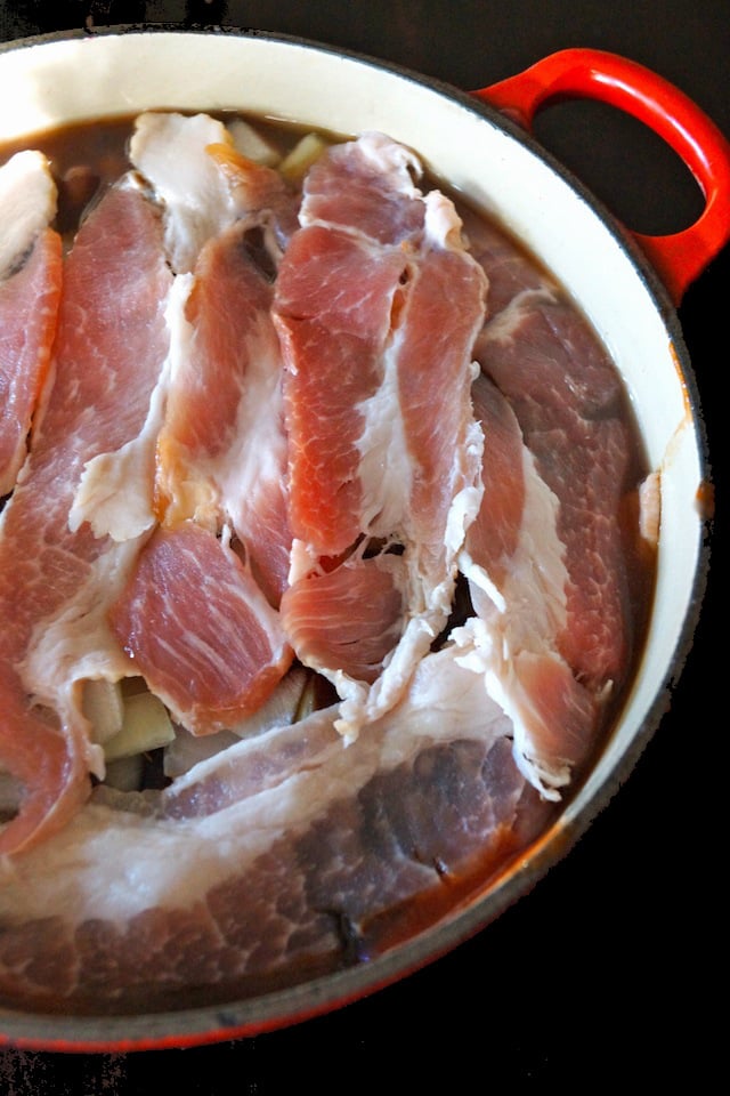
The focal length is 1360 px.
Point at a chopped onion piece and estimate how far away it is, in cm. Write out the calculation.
Pixel: (140, 727)
Edges: (107, 763), (163, 704)
Span in the image = √((163 - 107)² + (763 - 704)²) = 81 px
True span ≈ 2.0 cm
Distance from the camera = focal length · true span / span in the image = 1360 · 2.0 / 81 = 33.6 cm
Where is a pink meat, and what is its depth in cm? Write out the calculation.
Pixel: (379, 391)
Edges: (374, 135), (383, 706)
Span in the image = √((383 - 374)² + (706 - 135)²) = 571 px
True span ≈ 15.5 cm
Distance from the camera = focal length · true span / span in the image = 1360 · 15.5 / 571 = 36.9 cm
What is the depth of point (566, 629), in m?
0.35
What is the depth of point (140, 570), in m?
0.35
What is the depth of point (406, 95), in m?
0.39
